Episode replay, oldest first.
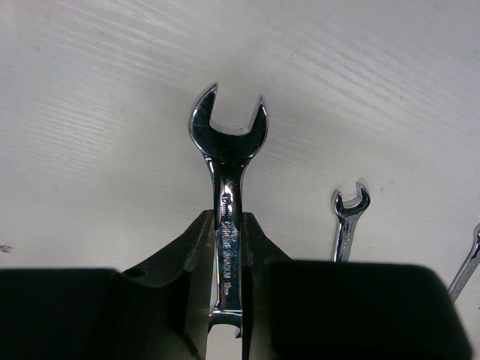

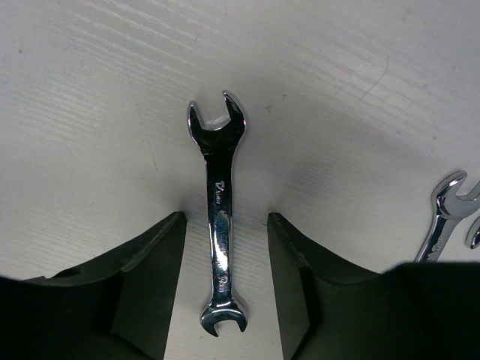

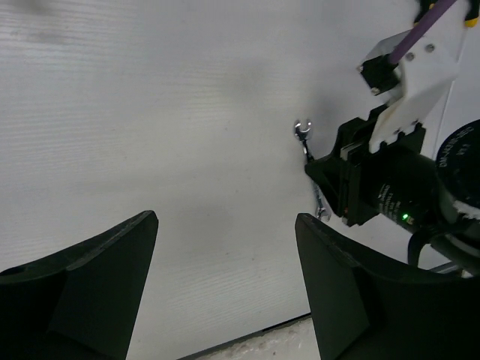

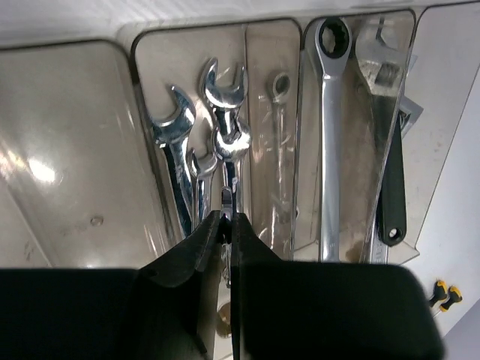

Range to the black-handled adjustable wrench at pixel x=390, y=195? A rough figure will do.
242 mm
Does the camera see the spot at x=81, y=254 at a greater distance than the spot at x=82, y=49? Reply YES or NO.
YES
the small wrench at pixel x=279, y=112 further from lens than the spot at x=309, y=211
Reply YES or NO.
NO
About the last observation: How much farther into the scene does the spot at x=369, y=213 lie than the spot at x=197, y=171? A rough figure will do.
50 mm
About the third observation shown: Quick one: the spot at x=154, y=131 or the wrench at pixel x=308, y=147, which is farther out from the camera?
the wrench at pixel x=308, y=147
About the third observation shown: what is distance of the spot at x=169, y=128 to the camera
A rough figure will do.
274 mm
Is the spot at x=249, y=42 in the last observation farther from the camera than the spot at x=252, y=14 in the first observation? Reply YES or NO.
YES
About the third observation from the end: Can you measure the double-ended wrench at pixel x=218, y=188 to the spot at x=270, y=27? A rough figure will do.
71 mm
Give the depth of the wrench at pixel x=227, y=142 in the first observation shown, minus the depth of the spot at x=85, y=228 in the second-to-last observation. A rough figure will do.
-125 mm
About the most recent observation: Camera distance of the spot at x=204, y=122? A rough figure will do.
189 mm
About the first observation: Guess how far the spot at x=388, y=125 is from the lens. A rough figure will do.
170 mm
